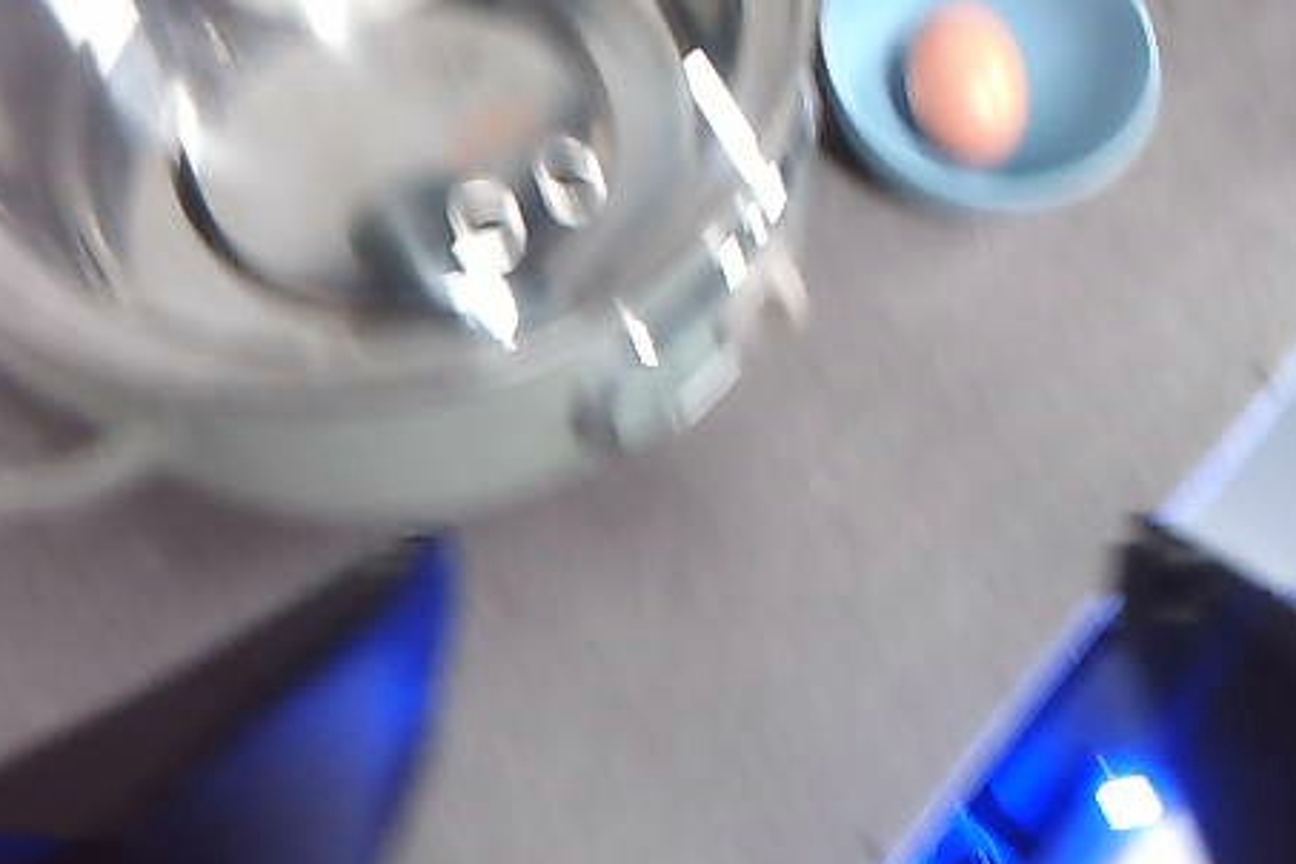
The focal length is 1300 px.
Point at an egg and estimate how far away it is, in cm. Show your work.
Position in the image: (965, 67)
Edge pixels: (905, 82), (1025, 82)
Size in the image = 1025 - 905 = 120 px
Physical size: about 4.3 cm
Distance from the camera = focal length * physical size / size in the image = 1300 * 4.3 / 120 = 46.6 cm
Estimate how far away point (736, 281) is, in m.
0.355
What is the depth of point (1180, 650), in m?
0.099
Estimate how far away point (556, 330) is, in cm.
31.7
